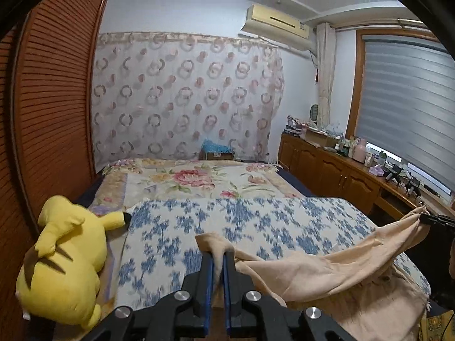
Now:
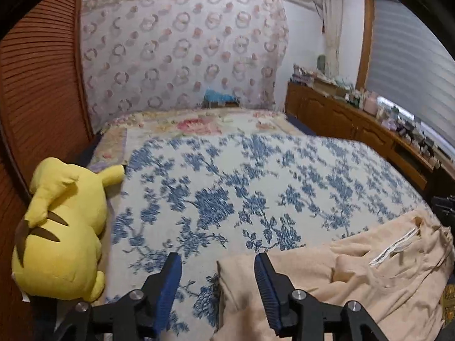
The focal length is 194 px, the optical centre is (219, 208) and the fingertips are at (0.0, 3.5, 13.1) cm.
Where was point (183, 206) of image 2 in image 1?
[174, 262]
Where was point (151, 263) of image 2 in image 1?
[148, 302]
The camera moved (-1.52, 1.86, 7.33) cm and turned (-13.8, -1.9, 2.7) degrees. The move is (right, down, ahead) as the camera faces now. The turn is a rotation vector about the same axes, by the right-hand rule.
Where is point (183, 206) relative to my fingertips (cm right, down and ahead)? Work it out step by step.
Match in image 1: (174, 262)
Lens distortion: too large to triangulate
Depth ≈ 23.2 cm
Right of the camera = (x - centre x) · depth / focal length = (183 - 219) · 23.2 / 194 = -4.3 cm
Down from the camera = (y - centre y) · depth / focal length = (206 - 208) · 23.2 / 194 = -0.2 cm
Offset = (right, down, depth) - fingertips = (-4.3, -0.2, 23.2) - (0.0, 3.5, 13.1) = (-4.3, -3.7, 10.1) cm
Between the fingers? no
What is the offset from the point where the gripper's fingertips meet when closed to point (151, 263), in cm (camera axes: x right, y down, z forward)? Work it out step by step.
Match in image 1: (148, 302)
Lens distortion: too large to triangulate
Depth ≈ 17.4 cm
Right of the camera ≈ -6.6 cm
Down from the camera ≈ 5.3 cm
Offset = (right, down, depth) - fingertips = (-6.6, 5.3, 17.4) - (0.0, 3.5, 13.1) = (-6.6, 1.8, 4.3) cm
Between the fingers? no
